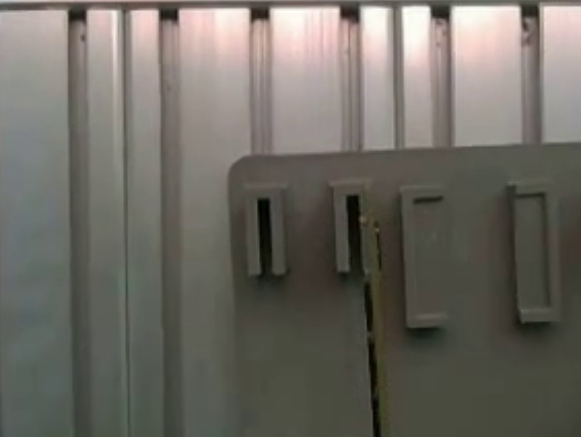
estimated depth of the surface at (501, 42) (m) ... 0.355
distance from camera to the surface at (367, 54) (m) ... 0.358
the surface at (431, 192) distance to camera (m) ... 0.338
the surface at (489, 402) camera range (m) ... 0.349
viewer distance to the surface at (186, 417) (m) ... 0.360
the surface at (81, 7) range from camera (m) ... 0.364
